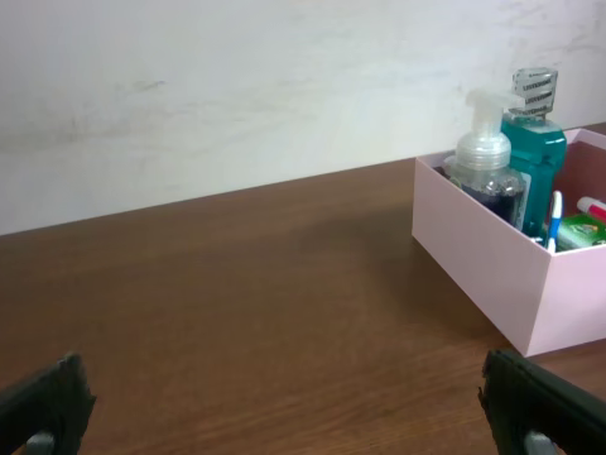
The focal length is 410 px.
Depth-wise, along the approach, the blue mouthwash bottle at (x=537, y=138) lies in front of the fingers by 10.4 in.
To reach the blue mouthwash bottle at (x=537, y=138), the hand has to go right.
